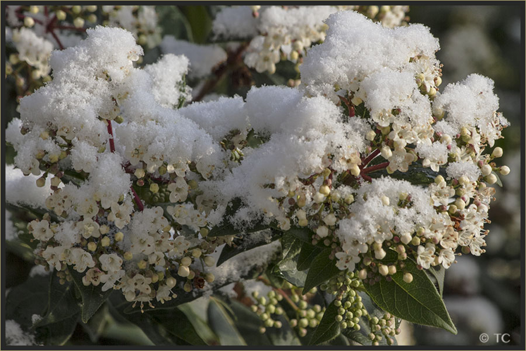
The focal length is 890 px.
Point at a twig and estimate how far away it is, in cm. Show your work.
Location: (221, 72)
Edge pixels: (194, 101), (246, 42)
Size in the image = sqrt((246 - 194)**2 + (101 - 42)**2) = 79 px
Physical size ~ 3.3 cm
Distance = focal length * physical size / size in the image = 890 * 3.3 / 79 = 37.2 cm
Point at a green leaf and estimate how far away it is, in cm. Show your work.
Location: (411, 296)
Edge pixels: (382, 278), (456, 328)
Size in the image = sqrt((456 - 382)**2 + (328 - 278)**2) = 89 px
Physical size ~ 2.6 cm
Distance = focal length * physical size / size in the image = 890 * 2.6 / 89 = 26.0 cm
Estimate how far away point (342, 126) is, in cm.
25.6
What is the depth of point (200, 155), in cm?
26.7
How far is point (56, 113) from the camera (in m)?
0.262
